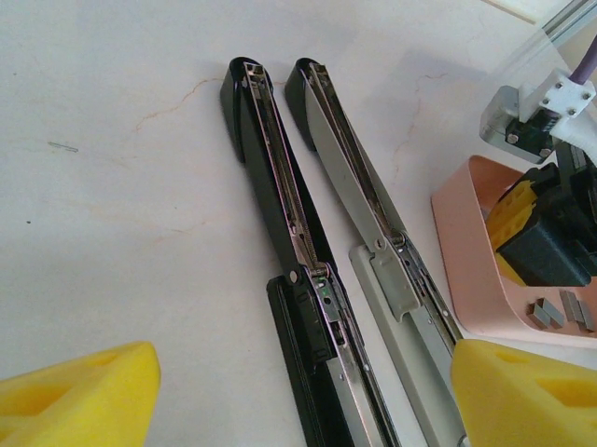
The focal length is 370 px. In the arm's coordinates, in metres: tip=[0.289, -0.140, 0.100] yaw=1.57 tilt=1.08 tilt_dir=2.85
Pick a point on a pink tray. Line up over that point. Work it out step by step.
Pink tray: at (490, 303)
Where the gripper would land: (212, 396)
Gap right in the image ≈ 0.155 m
Gap up in the image ≈ 0.055 m
Image right, in the arm's axes = (cos(yaw), sin(yaw)) = (cos(1.57), sin(1.57)) = (0.001, 1.000)
Image up, in the arm's axes = (-sin(yaw), cos(yaw)) = (-1.000, 0.001)
Move = gap right × image right + gap up × image up = 0.155 × (0.001, 1.000) + 0.055 × (-1.000, 0.001) = (-0.055, 0.155) m
Goal = tip + move = (0.289, -0.140) + (-0.055, 0.155) = (0.234, 0.015) m
Length of the move = √((-0.055)² + 0.155²) = 0.164 m
Lined up to begin with (within 0.02 m)? 0.164 ≥ 0.02, so no
